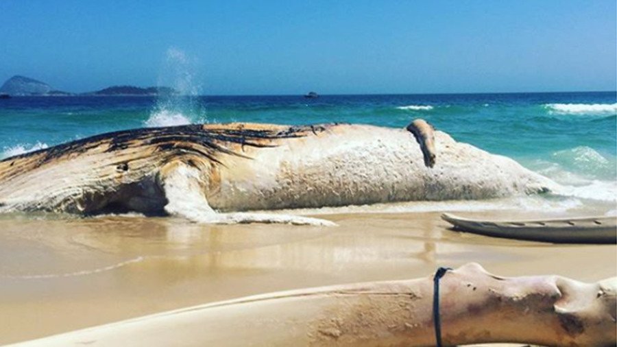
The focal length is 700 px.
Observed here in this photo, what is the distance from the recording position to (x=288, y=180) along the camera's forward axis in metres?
7.59

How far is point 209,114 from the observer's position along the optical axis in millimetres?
36250

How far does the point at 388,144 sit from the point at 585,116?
87.1 feet

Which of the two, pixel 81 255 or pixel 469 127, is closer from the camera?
pixel 81 255

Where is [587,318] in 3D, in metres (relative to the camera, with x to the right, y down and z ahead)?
(0.95, 0.49, 2.38)

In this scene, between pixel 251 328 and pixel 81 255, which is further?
pixel 81 255

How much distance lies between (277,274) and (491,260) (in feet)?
5.12

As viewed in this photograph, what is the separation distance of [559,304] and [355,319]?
0.72 m

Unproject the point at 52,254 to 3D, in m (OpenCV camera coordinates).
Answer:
(-1.77, 0.56, 4.84)

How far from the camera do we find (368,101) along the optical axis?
68312 millimetres

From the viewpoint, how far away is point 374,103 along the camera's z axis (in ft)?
186

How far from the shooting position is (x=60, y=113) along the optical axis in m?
35.0

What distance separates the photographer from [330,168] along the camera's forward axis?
25.7 ft

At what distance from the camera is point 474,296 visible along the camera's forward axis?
2.52m

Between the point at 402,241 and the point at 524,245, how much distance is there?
3.07ft

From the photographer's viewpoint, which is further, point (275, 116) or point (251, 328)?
point (275, 116)

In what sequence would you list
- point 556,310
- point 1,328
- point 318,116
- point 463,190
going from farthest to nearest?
point 318,116 > point 463,190 > point 1,328 > point 556,310

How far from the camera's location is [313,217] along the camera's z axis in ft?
23.7

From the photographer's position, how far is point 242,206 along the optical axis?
291 inches

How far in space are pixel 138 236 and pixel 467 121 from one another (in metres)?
23.2

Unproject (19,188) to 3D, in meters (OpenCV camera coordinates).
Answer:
(-2.87, 0.15, 6.96)

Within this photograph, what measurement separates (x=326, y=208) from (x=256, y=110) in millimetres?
33381

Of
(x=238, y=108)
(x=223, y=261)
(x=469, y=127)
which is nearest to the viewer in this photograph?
(x=223, y=261)
